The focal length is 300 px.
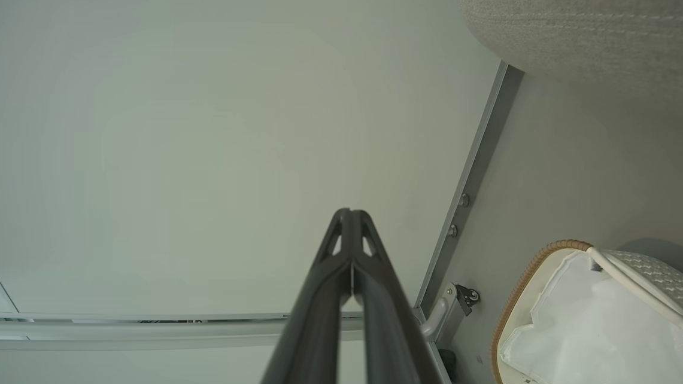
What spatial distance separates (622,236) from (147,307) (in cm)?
106.7

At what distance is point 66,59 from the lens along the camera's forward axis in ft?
1.608

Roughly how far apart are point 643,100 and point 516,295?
0.344 metres

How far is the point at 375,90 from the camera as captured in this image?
600 mm

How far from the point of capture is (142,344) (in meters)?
0.721

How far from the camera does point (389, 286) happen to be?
0.071 meters

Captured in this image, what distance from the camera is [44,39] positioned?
1.545 ft

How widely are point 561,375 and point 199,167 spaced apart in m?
0.753

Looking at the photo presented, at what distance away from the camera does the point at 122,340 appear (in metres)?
0.724

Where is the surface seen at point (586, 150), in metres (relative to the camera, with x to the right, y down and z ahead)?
(0.419, -0.071, 0.486)

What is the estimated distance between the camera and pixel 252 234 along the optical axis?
28.76 inches

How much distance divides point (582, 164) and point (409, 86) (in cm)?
34.2

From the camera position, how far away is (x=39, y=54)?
479mm

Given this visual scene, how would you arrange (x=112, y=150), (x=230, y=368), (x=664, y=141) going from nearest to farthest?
(x=664, y=141) < (x=112, y=150) < (x=230, y=368)

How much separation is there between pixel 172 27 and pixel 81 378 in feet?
2.574

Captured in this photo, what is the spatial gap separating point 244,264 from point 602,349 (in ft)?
2.394

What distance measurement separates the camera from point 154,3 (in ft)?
1.573

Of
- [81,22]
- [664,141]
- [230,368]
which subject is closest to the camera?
[664,141]

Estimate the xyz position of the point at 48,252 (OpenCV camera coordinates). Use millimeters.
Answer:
(-697, 145, 667)

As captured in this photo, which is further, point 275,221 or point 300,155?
point 275,221

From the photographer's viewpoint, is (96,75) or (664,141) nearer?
(664,141)

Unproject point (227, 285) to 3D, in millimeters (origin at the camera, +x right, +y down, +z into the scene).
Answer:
(-314, 259, 800)
